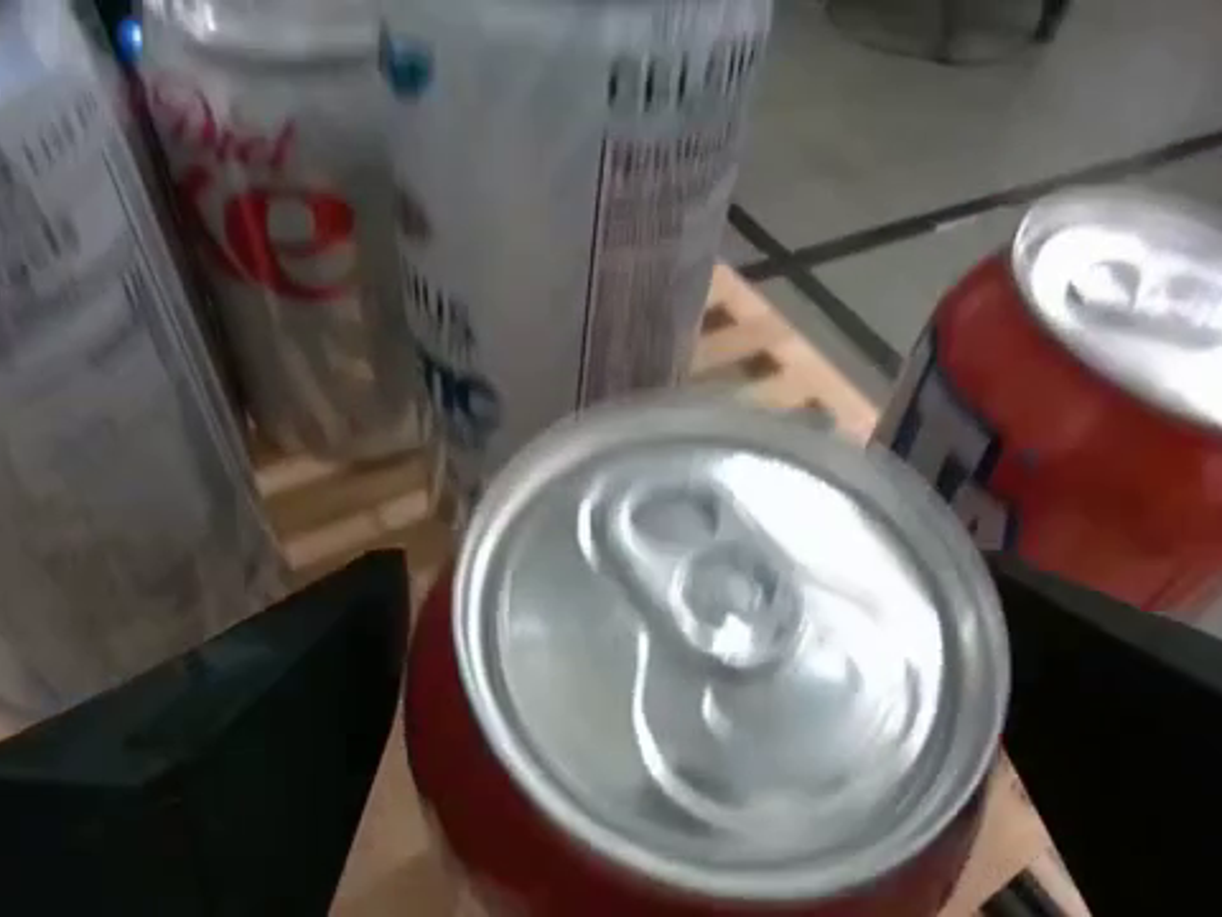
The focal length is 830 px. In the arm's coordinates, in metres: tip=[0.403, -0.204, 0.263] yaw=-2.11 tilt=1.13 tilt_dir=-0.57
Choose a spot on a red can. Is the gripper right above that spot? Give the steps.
Red can: pixel (726, 612)
Spot straight below the gripper: (705, 591)
Offset right in the image ≈ -0.003 m
Offset up in the image ≈ -0.022 m
Image right, in the arm's axes = (cos(yaw), sin(yaw)) = (cos(-2.11), sin(-2.11)) = (-0.513, -0.858)
Image up, in the arm's axes = (-sin(yaw), cos(yaw)) = (0.858, -0.513)
Move = offset right × image right + offset up × image up = -0.003 × (-0.513, -0.858) + (-0.022) × (0.858, -0.513) = (-0.017, 0.014) m
Goal = tip + move = (0.403, -0.204) + (-0.017, 0.014) = (0.386, -0.190) m
Length of the move = √((-0.017)² + 0.014²) = 0.022 m
Lined up (within 0.02 m)? 0.022 ≥ 0.02, so no
